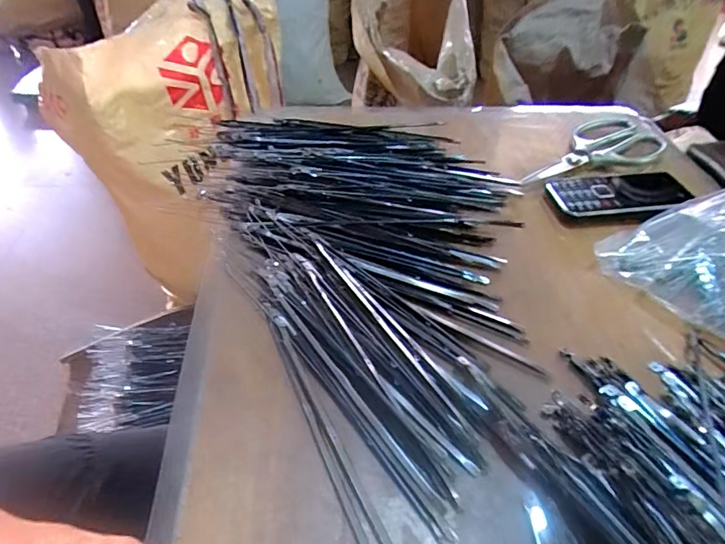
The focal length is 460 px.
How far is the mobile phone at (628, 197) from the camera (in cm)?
41.2
